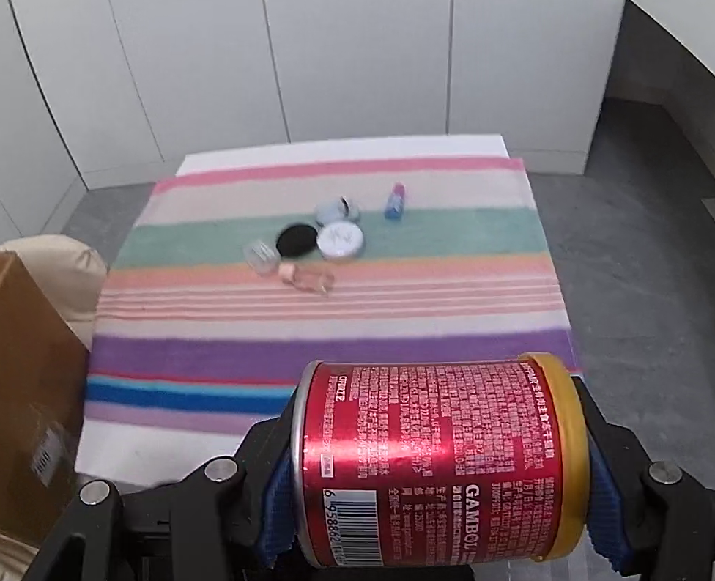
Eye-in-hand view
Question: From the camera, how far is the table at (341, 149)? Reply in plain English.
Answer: 0.687 meters.

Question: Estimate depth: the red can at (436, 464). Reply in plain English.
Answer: Approximately 0.084 meters.

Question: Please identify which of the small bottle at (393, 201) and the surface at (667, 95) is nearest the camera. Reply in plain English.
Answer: The nearer one is the small bottle at (393, 201).

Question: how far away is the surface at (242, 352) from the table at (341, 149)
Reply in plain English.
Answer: I'd say 0.365 meters.

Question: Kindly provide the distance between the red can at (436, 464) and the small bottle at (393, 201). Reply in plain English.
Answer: It comes to 0.522 meters.

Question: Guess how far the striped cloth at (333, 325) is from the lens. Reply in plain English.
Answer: 0.491 meters, roughly.

